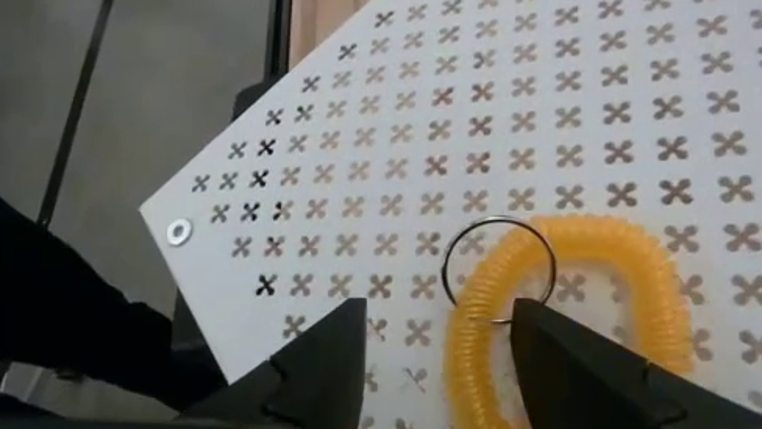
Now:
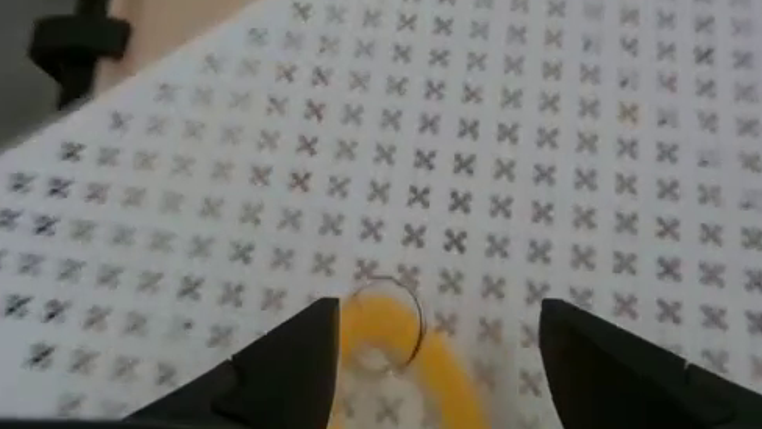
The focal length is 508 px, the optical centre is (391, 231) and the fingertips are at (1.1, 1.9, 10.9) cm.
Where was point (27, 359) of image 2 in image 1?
[255, 290]
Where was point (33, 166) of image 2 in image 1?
[243, 136]
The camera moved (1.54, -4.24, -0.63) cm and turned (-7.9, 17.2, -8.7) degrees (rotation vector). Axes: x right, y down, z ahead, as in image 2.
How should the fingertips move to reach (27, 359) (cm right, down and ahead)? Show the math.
Match in image 1: (255, 290)
Lens distortion: small
With the camera's turn undone = (255, 290) rotated by (7.9, -17.2, 8.7) degrees = (69, 186)
Parallax in y = 186 - 359 = -173 px
Pixels from centre = 186 - 231 = -45 px
Depth = (focal length · move down - pixels from centre · move ahead) / parallax = (508 · (-4.24) - (-45) · (-0.63)) / (-173) = (-2153.92 - 28.35) / (-173) = -2182.27 / (-173) = 12.6 cm
Right of the camera ≈ -9.2 cm
Down from the camera ≈ 3.2 cm
From the fingertips = (right, down, depth) - fingertips = (-9.2, 3.2, 12.6) - (1.1, 1.9, 10.9) = (-10.3, 1.3, 1.7) cm
Is that point where the fingertips would close? no
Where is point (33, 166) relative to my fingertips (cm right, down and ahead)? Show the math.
Match in image 1: (243, 136)
Lens distortion: small
With the camera's turn undone = (243, 136) rotated by (7.9, -17.2, 8.7) degrees = (71, 2)
Parallax in y = 2 - 166 = -164 px
Pixels from centre = 2 - 231 = -229 px
Depth = (focal length · move down - pixels from centre · move ahead) / parallax = (508 · (-4.24) - (-229) · (-0.63)) / (-164) = (-2153.92 - 144.27) / (-164) = -2298.19 / (-164) = 14.0 cm
Right of the camera = (x - centre x) · depth / focal length = (33 - 391) · 14.0 / 508 = -9.9 cm
Down from the camera = (y - centre y) · depth / focal length = (166 - 231) · 14.0 / 508 = -1.8 cm
From the fingertips = (right, down, depth) - fingertips = (-9.9, -1.8, 14.0) - (1.1, 1.9, 10.9) = (-11.0, -3.7, 3.1) cm
Is that point where the fingertips would close? no
